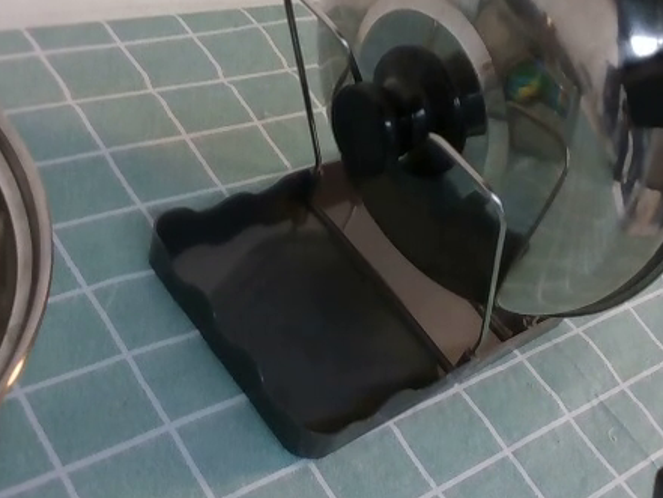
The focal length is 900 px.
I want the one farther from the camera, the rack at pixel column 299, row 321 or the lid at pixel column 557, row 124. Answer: The rack, it's more distant.
